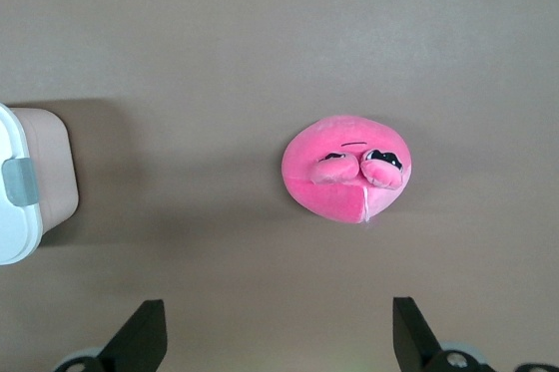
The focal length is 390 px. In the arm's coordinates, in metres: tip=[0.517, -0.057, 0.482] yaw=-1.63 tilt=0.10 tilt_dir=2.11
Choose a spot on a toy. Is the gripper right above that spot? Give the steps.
Toy: at (346, 168)
Spot straight below the gripper: (314, 170)
Offset right in the picture: about 0.038 m
Offset up in the picture: about 0.006 m
Picture right, in the arm's axes = (cos(yaw), sin(yaw)) = (cos(-1.63), sin(-1.63)) = (-0.059, -0.998)
Picture up, in the arm's axes = (-sin(yaw), cos(yaw)) = (0.998, -0.059)
Move = offset right * picture right + offset up * picture up = 0.038 * (-0.059, -0.998) + 0.006 * (0.998, -0.059) = (0.004, -0.038) m
New position = tip + move = (0.517, -0.057) + (0.004, -0.038) = (0.521, -0.095) m
Length of the move = sqrt(0.004^2 + (-0.038)^2) = 0.038 m
Lined up (within 0.02 m)? 0.038 >= 0.02, so no
